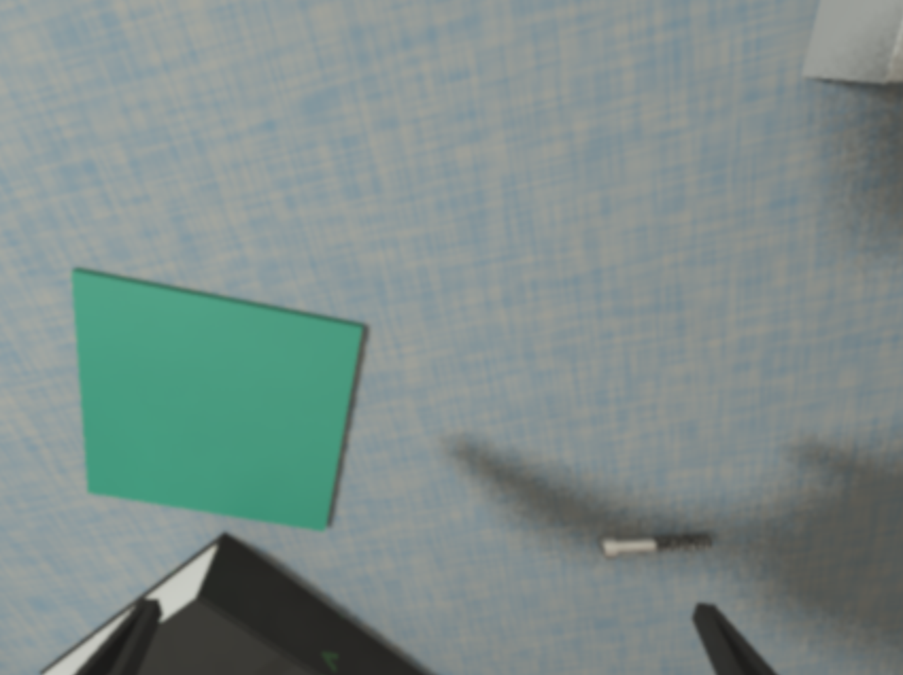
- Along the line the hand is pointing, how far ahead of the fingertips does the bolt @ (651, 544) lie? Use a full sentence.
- Ignoring sideways offset, the bolt @ (651, 544) is ahead of the fingertips along the approach axis by 3.5 inches.
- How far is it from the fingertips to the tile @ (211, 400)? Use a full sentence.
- The separation between the fingertips and the tile @ (211, 400) measures 4.6 inches.
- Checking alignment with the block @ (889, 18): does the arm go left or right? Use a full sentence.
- In the photo, the block @ (889, 18) is found to the right of the gripper.
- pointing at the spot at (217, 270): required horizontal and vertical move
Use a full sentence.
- In the wrist camera view, aligning the jaws with the spot at (217, 270) takes a move of 2.6 inches to the left and 1.3 inches up.
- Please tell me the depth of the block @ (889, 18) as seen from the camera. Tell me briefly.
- The block @ (889, 18) appears at a camera distance of 4.9 inches.
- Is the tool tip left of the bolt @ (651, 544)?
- yes
